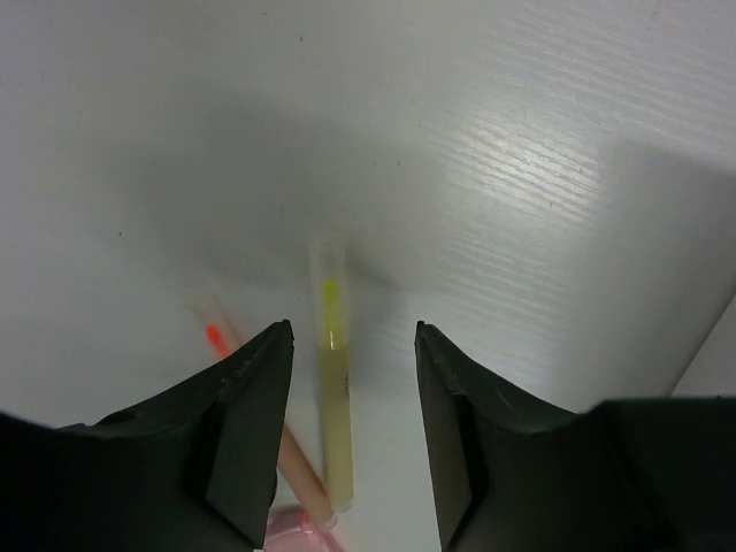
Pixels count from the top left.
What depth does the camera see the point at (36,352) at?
18.0cm

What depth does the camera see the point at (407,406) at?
18.3cm

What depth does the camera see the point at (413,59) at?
14.0cm

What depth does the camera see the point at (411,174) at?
15.2cm

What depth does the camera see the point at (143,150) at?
15.1cm

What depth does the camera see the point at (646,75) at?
13.9cm

